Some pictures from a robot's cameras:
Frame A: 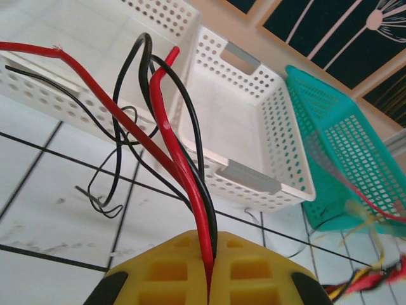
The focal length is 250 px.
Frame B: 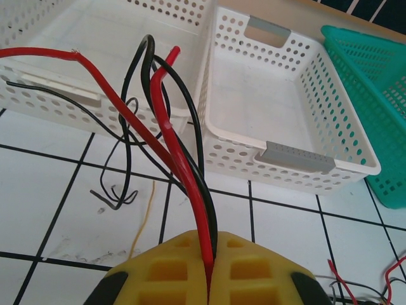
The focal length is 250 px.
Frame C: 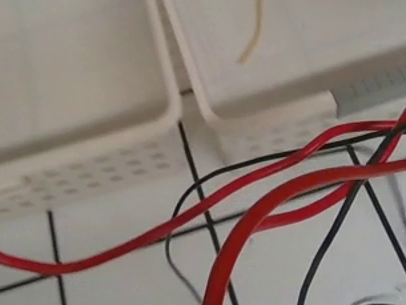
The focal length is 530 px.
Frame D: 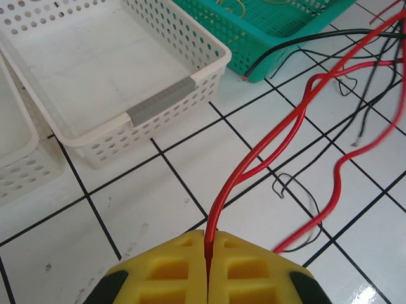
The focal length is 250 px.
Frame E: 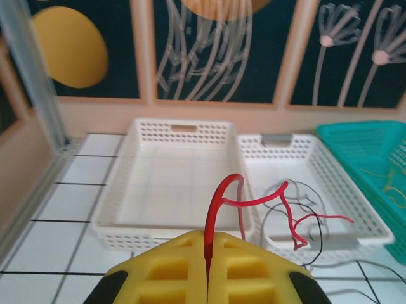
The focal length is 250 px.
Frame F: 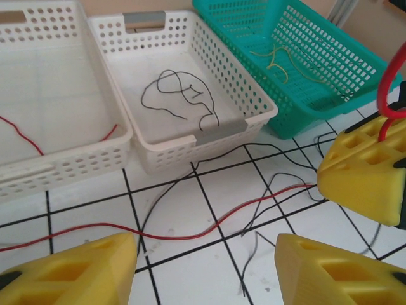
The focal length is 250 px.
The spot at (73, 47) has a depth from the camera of 49 centimeters.
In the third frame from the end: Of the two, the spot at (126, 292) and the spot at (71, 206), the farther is the spot at (71, 206).
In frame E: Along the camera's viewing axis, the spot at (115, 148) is 66 centimeters out.
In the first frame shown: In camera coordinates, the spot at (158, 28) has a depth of 50 centimeters.
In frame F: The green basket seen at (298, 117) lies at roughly 37 centimeters from the camera.
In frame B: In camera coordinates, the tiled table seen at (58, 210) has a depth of 23 centimeters.
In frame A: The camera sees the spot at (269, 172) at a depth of 43 centimeters.
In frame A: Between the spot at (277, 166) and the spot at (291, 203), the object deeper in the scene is the spot at (277, 166).
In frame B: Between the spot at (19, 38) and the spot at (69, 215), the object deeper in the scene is the spot at (19, 38).
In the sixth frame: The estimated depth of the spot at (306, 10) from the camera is 54 centimeters.
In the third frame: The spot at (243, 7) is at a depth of 40 centimeters.
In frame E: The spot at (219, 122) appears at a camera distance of 64 centimeters.
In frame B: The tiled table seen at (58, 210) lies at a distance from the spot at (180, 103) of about 21 centimeters.
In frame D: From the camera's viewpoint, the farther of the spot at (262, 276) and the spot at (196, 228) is the spot at (196, 228).
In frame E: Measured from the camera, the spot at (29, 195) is 53 centimeters away.
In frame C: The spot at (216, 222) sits 33 centimeters from the camera.
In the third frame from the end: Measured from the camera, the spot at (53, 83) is 36 centimeters away.
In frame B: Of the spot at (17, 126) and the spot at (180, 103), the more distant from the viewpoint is the spot at (180, 103).
